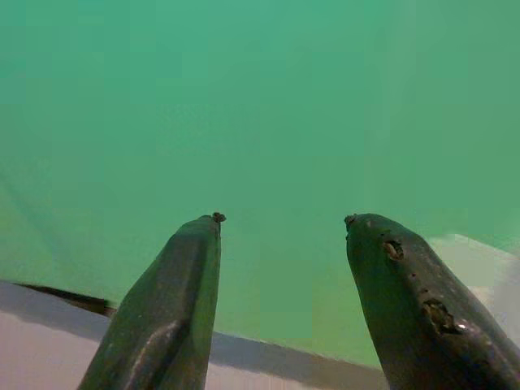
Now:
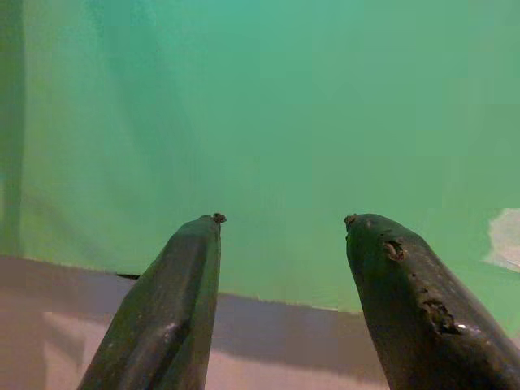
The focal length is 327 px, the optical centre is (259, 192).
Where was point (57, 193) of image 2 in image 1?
out of view
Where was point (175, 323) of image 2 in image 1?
on the gripper
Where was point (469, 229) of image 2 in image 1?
hidden
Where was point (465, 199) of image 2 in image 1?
hidden
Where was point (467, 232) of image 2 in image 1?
hidden
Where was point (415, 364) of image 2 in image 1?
on the gripper
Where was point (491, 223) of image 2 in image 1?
hidden
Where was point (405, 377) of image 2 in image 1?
on the gripper
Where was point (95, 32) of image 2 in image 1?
out of view
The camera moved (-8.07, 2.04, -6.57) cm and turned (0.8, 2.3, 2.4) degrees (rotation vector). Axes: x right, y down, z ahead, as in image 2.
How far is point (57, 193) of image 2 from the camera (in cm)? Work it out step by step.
Match in image 1: out of view, so can't triangulate
Estimated depth ≈ 24.4 cm
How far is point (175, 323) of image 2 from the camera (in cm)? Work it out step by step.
Match in image 1: it moves with the camera, so can't triangulate
Estimated depth ≈ 5.9 cm
